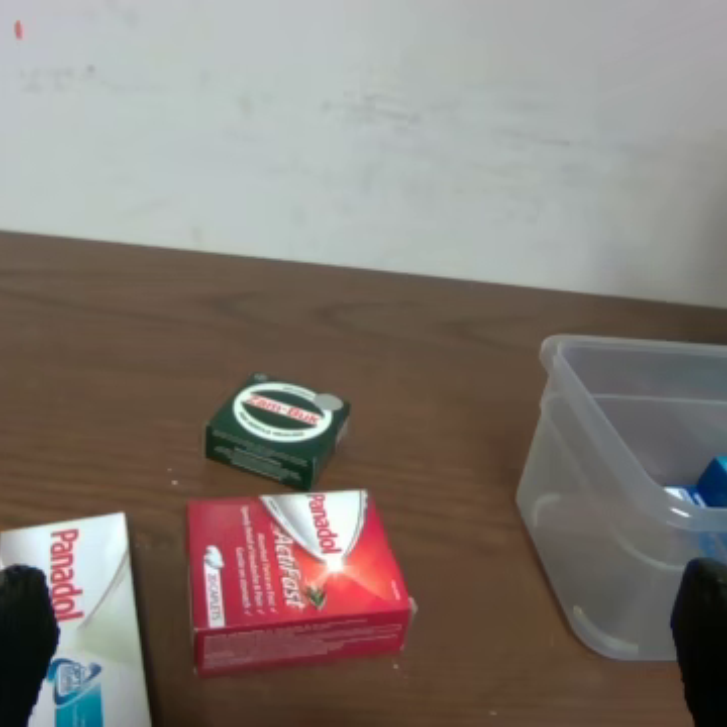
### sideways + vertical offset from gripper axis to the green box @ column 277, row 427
Left by 0.039 meters, down by 0.116 meters.

